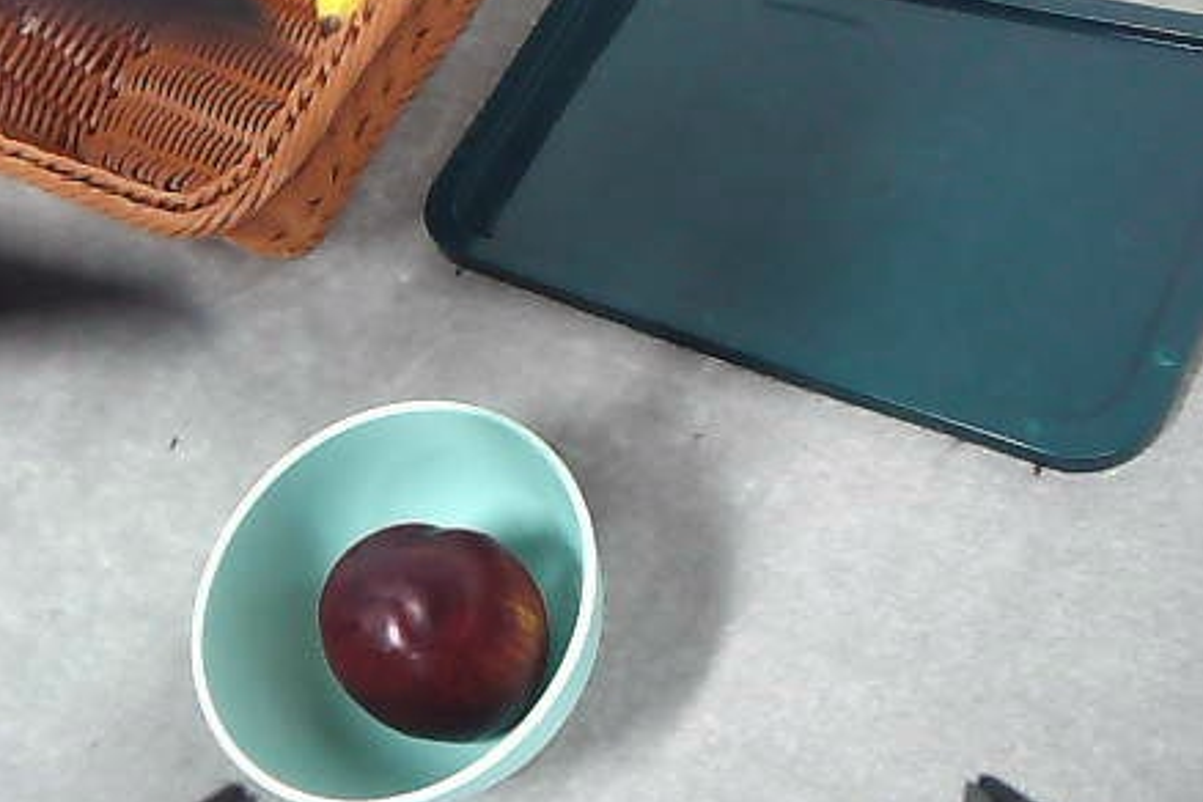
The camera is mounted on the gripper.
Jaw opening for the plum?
Approximately 63 mm.
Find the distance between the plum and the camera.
About 326 mm from the camera.
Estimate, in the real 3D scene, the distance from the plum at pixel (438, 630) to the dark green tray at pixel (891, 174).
Just about 218 mm.
